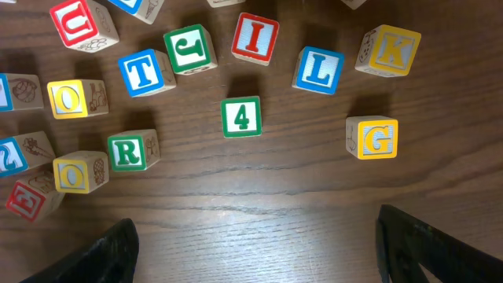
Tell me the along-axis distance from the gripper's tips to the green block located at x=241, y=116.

11.6 centimetres

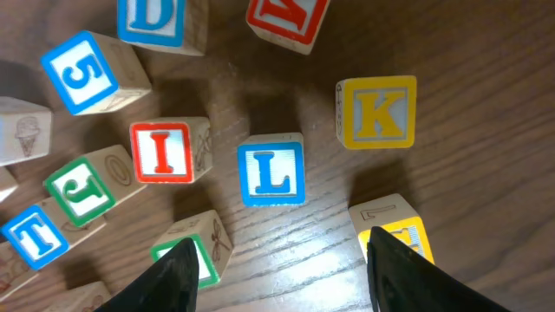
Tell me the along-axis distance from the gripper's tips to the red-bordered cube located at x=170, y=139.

5.1 centimetres

